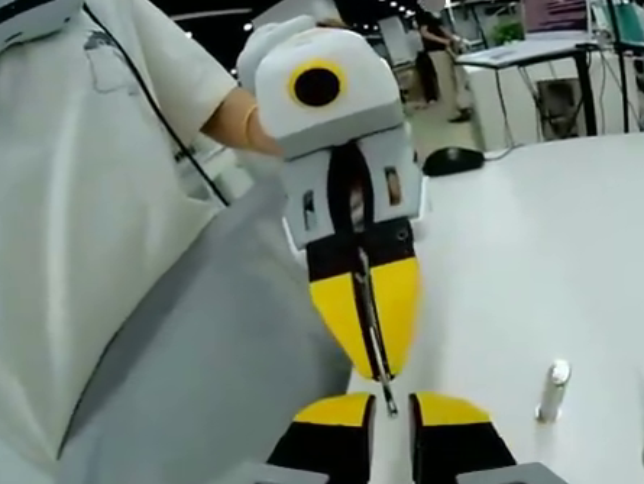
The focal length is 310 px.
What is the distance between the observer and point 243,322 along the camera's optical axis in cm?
27.0

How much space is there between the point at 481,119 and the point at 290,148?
2085mm

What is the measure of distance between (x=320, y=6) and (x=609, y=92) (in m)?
4.075

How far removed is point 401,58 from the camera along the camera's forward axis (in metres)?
4.539

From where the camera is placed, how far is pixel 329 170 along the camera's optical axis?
0.167 meters

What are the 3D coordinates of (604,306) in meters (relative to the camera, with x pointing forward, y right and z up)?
(0.164, 0.223, -0.050)

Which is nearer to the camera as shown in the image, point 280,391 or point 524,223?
point 280,391

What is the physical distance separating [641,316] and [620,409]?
0.283 ft

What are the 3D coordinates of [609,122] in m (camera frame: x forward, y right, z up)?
(1.161, 1.726, 0.808)

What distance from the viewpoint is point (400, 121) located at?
15.5 cm

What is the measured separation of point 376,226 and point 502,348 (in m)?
0.152

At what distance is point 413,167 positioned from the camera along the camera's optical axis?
5.69 inches

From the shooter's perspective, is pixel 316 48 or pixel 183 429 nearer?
pixel 316 48

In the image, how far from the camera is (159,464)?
16.6cm

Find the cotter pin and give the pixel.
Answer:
(372, 325)

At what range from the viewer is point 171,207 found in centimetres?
24.6

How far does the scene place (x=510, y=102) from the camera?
1559mm

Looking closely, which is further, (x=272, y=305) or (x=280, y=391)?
(x=272, y=305)
